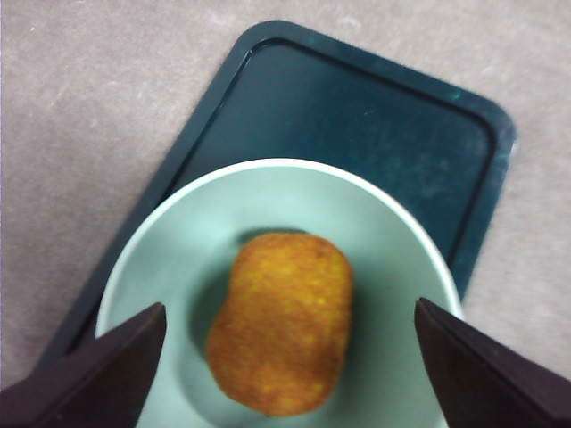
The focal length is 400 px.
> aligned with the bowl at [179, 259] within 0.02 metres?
no
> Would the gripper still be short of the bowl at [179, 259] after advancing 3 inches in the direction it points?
no
